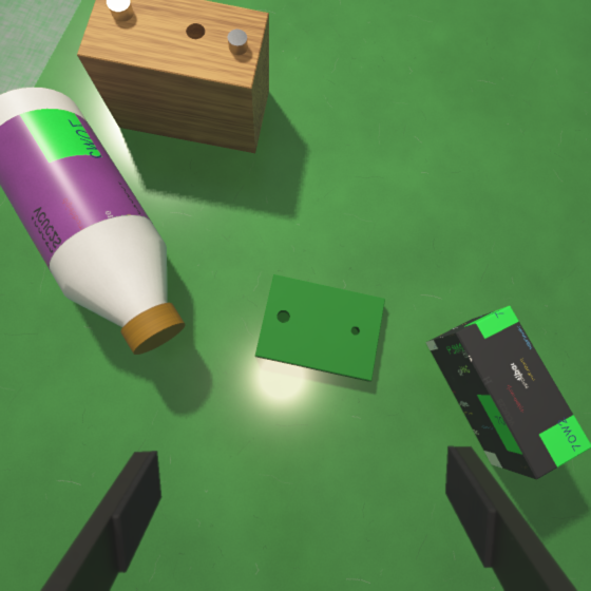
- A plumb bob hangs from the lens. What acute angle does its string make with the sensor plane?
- Approximately 77 deg
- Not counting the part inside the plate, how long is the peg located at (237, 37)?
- Approximately 0.6cm
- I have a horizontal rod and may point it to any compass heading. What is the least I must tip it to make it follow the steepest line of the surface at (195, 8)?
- Approximately 0 deg
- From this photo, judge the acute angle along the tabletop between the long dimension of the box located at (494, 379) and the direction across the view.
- Approximately 64 deg
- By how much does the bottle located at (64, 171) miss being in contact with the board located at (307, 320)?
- Approximately 4.3cm
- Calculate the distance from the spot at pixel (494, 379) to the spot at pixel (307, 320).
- Approximately 10.4cm
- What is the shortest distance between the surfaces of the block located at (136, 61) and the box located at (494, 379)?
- Approximately 16.5cm
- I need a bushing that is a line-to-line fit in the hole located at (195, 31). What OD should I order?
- Approximately 1.0cm
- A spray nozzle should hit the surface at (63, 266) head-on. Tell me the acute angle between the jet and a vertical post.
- Approximately 37 deg
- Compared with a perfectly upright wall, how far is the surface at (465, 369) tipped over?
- Approximately 0 deg
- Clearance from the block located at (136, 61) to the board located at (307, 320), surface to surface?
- Approximately 8.7cm
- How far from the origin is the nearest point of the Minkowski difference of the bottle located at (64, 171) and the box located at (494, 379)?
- Approximately 14.2cm
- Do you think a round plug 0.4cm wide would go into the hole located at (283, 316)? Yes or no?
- Yes
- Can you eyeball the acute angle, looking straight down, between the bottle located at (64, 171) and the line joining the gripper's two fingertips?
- Approximately 57 deg
